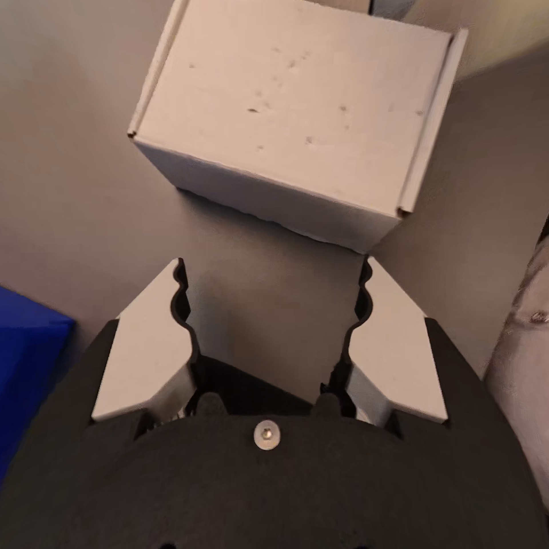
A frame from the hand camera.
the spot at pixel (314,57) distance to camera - 12.2 centimetres
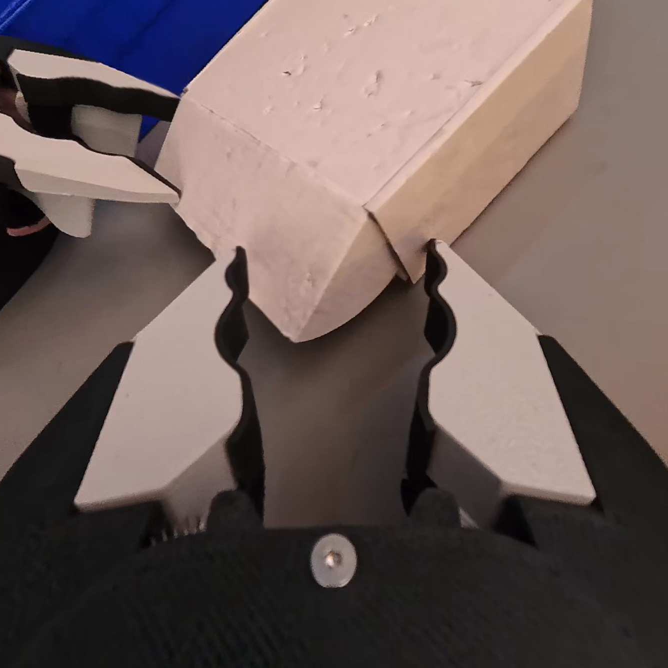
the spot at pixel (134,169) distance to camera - 18.1 centimetres
